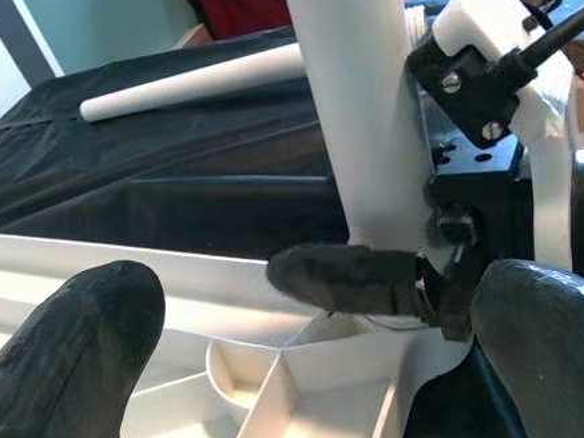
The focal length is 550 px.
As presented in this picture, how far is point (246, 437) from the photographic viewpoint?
0.583 ft

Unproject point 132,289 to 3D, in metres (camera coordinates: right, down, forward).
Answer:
(-0.026, 0.012, 0.088)

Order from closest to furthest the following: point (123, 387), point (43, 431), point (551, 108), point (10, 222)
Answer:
point (43, 431)
point (123, 387)
point (551, 108)
point (10, 222)

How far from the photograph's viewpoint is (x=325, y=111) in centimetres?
16.8

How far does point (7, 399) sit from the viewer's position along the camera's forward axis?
5.9 centimetres

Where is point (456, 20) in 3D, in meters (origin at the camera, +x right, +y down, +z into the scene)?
(0.043, -0.052, 0.143)

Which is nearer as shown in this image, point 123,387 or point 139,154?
point 123,387

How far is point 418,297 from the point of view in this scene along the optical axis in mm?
167

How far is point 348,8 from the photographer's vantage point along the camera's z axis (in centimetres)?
14.5

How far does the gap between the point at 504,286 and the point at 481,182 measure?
3.06 inches

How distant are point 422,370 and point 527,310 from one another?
0.127 metres

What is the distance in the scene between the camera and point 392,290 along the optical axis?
0.558ft

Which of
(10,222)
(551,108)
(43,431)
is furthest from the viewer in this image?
(10,222)

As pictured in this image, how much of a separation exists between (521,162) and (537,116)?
0.022m

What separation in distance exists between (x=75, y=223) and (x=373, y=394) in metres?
0.238

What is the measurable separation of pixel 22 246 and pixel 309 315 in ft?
0.553

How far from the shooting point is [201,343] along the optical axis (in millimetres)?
204

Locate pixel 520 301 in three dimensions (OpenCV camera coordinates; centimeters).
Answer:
(3.6, 1.3, 8.5)

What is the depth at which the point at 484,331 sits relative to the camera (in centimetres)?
10.0

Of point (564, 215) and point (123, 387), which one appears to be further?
point (564, 215)

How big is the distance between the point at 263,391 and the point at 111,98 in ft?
1.161

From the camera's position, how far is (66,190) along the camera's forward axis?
37.9 centimetres

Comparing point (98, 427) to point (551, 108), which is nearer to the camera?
point (98, 427)
